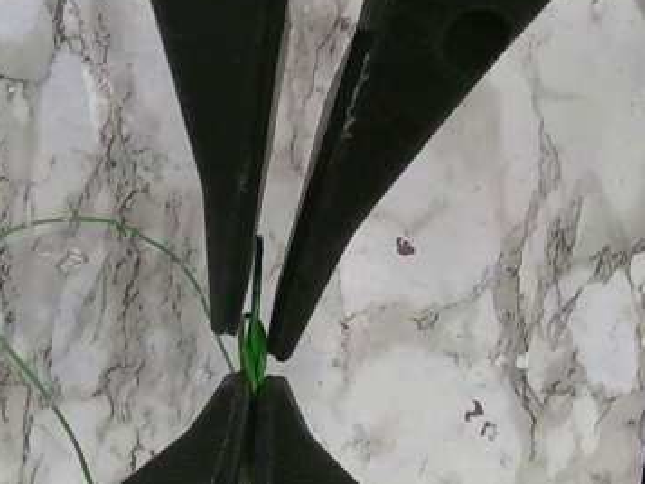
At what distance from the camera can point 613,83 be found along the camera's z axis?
14.53 inches

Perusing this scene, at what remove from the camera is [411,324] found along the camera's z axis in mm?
313

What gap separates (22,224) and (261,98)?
0.668 ft

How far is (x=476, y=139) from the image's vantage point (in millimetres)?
340

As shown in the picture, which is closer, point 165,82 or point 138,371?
point 138,371

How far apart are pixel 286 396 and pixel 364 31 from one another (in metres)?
0.066

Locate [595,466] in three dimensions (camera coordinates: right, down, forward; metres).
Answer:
(0.127, 0.105, 0.327)

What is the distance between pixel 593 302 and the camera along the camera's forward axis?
343 millimetres

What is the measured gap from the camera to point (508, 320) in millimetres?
327

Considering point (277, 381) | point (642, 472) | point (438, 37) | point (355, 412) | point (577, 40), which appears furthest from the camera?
point (577, 40)

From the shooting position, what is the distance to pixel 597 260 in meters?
0.348

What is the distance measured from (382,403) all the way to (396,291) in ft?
0.162

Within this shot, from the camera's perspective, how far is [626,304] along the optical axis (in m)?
0.348

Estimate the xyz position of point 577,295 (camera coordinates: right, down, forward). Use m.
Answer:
(0.121, 0.026, 0.341)

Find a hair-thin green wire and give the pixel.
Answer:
(38, 224)

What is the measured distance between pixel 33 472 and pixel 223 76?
215 millimetres

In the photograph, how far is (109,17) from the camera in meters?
0.298

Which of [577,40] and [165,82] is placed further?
[577,40]
